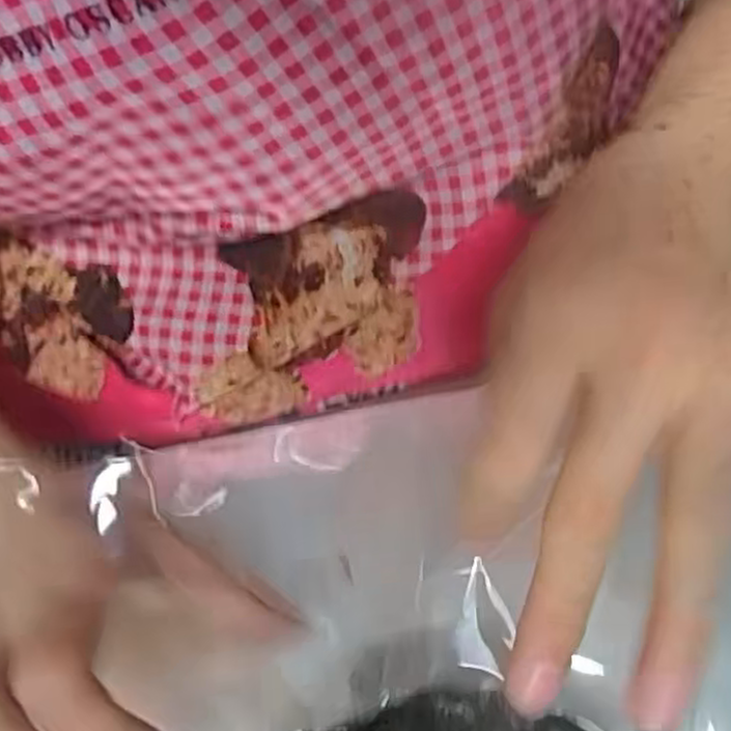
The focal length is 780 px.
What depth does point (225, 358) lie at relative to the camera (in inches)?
13.21

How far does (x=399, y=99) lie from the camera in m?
0.26

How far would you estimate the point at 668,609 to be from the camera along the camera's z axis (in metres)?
0.17

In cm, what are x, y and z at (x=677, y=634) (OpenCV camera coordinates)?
(7.1, 6.1, 16.1)

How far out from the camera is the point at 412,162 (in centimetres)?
28.5

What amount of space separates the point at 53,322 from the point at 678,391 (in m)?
0.28

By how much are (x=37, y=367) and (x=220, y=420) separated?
8.1 centimetres

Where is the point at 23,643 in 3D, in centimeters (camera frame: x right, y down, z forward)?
(-9.3, 8.0, 21.7)

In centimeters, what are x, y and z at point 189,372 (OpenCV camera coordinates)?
(-6.9, 0.9, 33.5)

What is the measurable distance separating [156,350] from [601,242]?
20.0cm

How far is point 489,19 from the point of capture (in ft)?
0.80

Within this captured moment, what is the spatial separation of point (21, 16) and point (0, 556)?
15.5 centimetres

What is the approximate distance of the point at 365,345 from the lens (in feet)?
1.15

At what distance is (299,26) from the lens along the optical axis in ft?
0.75

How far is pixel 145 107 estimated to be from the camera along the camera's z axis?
237 mm

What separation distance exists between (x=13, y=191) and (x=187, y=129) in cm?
6.3

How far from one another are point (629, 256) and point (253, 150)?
116 mm

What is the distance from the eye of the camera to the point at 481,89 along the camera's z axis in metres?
0.27
